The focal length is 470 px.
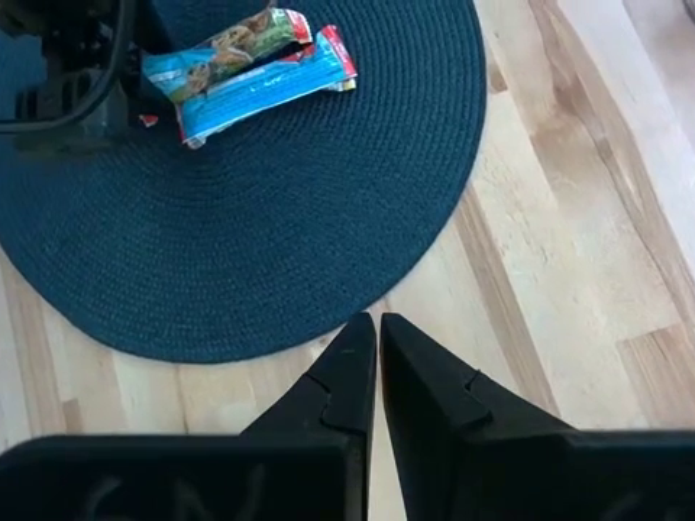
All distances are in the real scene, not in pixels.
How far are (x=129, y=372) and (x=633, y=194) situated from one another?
1.124 ft

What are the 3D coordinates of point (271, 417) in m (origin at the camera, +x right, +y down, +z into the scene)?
(-0.010, 0.021, 0.062)

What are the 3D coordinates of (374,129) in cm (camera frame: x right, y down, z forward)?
(1.8, -8.7, 31.3)

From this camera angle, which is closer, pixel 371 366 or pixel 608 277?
pixel 371 366

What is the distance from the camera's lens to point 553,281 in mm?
288

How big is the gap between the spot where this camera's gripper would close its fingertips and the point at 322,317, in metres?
0.193

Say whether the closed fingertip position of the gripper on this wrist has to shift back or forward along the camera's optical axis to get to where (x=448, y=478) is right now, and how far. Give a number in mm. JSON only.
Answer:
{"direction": "back", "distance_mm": 45}

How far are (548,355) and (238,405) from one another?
194mm

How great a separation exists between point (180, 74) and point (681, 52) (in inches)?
12.61

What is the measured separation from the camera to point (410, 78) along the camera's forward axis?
31.5 centimetres

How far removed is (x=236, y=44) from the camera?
31.4 centimetres

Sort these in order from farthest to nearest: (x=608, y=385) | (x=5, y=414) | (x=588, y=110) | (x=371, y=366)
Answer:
1. (x=5, y=414)
2. (x=588, y=110)
3. (x=608, y=385)
4. (x=371, y=366)

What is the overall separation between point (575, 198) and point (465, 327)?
105 millimetres

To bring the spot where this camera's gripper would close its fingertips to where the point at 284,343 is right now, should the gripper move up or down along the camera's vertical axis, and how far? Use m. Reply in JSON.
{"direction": "down", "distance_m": 0.035}

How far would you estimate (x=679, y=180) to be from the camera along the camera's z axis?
287 millimetres

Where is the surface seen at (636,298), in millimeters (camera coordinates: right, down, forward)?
(171, 23, 280)

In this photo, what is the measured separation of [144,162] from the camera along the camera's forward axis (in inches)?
13.07

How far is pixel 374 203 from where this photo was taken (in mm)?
306

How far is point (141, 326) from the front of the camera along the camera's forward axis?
0.315 meters

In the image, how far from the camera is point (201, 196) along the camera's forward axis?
1.058 feet

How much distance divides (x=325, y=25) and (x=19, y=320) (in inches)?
11.86

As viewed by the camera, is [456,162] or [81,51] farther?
[456,162]

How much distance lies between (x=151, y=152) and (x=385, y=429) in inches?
9.70

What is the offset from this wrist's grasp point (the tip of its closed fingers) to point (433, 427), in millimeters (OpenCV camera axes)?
(4, 7, -40)

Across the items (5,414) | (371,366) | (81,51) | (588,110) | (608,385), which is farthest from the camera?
(5,414)

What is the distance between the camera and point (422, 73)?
1.031ft

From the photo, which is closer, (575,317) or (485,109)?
(575,317)
